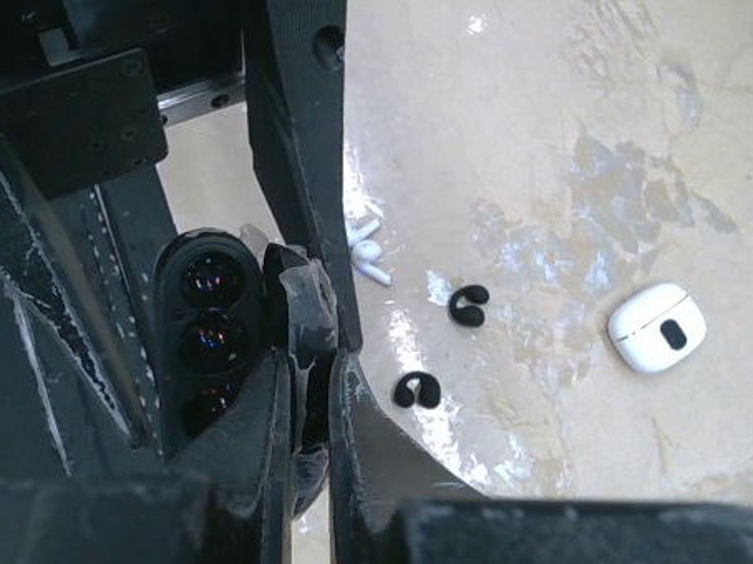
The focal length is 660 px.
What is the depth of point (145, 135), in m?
0.18
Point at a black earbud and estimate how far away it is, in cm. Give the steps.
Location: (428, 393)
Opposite edges: (395, 389), (440, 389)
Span in pixels = 440 - 395 = 45 px
True span ≈ 2.6 cm
Depth = focal length * true span / span in pixels = 660 * 2.6 / 45 = 38.1 cm
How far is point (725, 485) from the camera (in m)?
0.39
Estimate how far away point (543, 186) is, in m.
0.41
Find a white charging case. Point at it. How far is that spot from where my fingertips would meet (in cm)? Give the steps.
Where the fingertips would meet: pixel (312, 365), depth ≈ 14.9 cm
White charging case: pixel (657, 327), depth ≈ 37.9 cm
Forward = object depth - fingertip depth = 37.9 - 14.9 = 23.0 cm
Right of the fingertips ≈ 20.0 cm
Down from the fingertips ≈ 0.6 cm
Distance = sqrt(forward^2 + right^2 + down^2) = sqrt(23.0^2 + 20.0^2 + 0.6^2) = 30.5 cm
